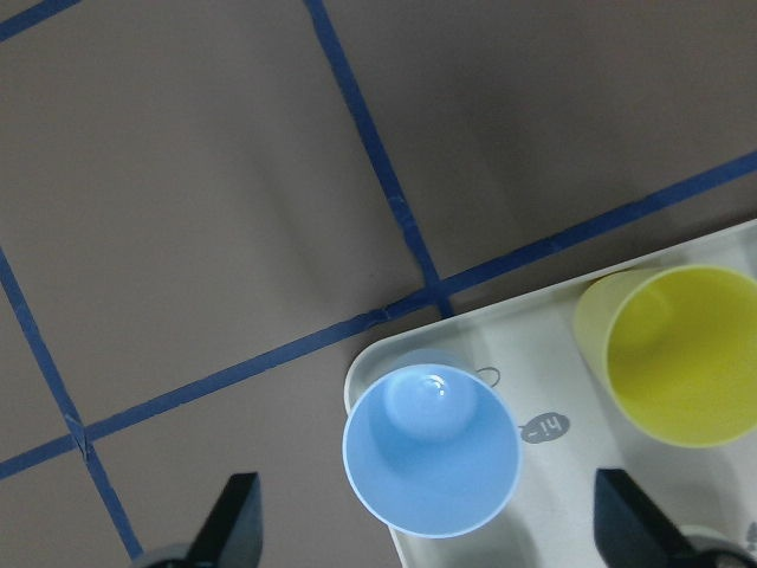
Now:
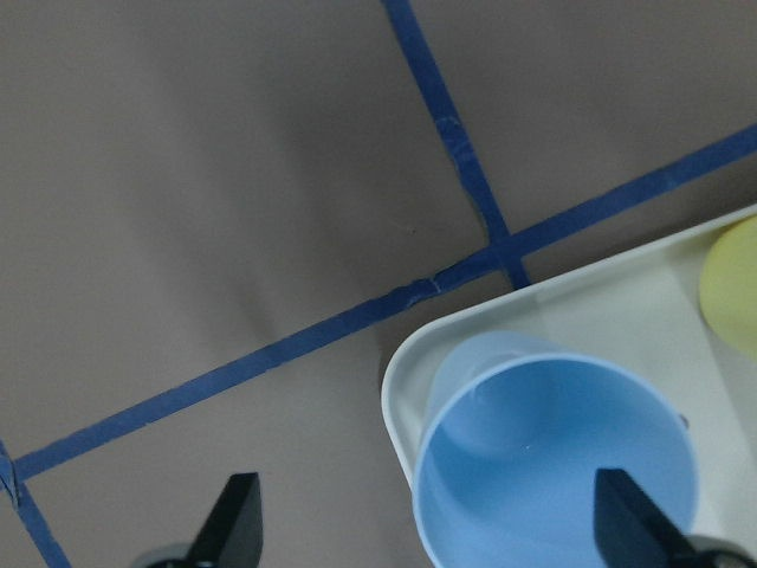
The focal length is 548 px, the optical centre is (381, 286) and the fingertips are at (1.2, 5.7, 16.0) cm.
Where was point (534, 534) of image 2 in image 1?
[437, 488]
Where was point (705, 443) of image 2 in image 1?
[583, 439]
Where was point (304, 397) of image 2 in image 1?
[291, 390]
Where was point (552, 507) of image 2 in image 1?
[453, 472]
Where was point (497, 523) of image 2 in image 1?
[414, 480]
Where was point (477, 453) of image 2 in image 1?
[409, 434]
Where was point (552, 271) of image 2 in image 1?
[470, 307]
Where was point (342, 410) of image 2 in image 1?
[317, 400]
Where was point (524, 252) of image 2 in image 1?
[450, 293]
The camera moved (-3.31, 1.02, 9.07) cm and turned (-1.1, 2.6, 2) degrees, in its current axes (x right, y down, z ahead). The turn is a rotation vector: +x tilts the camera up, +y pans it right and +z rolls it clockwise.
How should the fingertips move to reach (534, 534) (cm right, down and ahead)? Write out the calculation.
Same point in image 1: (437, 488)
Lens distortion: small
Corrected for the turn = (437, 488) rotated by (1.1, -2.6, -2) degrees = (418, 474)
Parallax in x = 418 - 534 = -116 px
Pixels from centre = 418 - 381 = 37 px
Depth = (focal length * move right - pixels from centre * move ahead) / parallax = (548 * (-3.31) - 37 * 9.07) / (-116) = (-1813.88 - 335.59) / (-116) = -2149.47 / (-116) = 18.5 cm
Right of the camera = (x - centre x) * depth / focal length = (534 - 381) * 18.5 / 548 = 5.2 cm
Down from the camera = (y - centre y) * depth / focal length = (534 - 286) * 18.5 / 548 = 8.4 cm
Offset = (right, down, depth) - fingertips = (5.2, 8.4, 18.5) - (1.2, 5.7, 16.0) = (4.0, 2.7, 2.5) cm
Would the fingertips close on that exact spot? no
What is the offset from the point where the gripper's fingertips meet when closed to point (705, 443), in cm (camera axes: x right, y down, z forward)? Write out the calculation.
Same point in image 1: (583, 439)
Lens distortion: small
Corrected for the turn = (583, 439) rotated by (1.1, -2.6, -2) degrees = (559, 419)
Parallax in x = 559 - 705 = -146 px
Pixels from centre = 559 - 381 = 178 px
Depth = (focal length * move right - pixels from centre * move ahead) / parallax = (548 * (-3.31) - 178 * 9.07) / (-146) = (-1813.88 - 1614.46) / (-146) = -3428.34 / (-146) = 23.5 cm
Right of the camera = (x - centre x) * depth / focal length = (705 - 381) * 23.5 / 548 = 13.9 cm
Down from the camera = (y - centre y) * depth / focal length = (443 - 286) * 23.5 / 548 = 6.7 cm
Offset = (right, down, depth) - fingertips = (13.9, 6.7, 23.5) - (1.2, 5.7, 16.0) = (12.7, 1.0, 7.5) cm
Would the fingertips close on that exact spot? no
